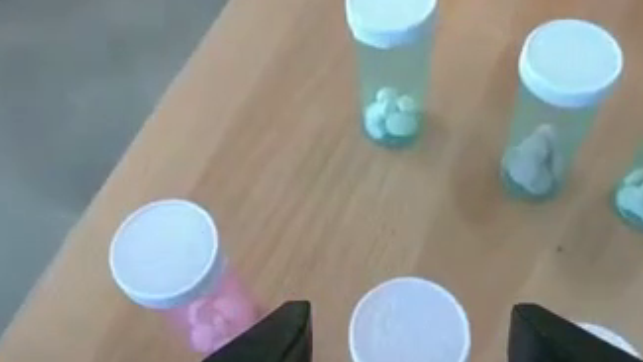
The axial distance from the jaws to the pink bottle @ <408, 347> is 2.3 cm.
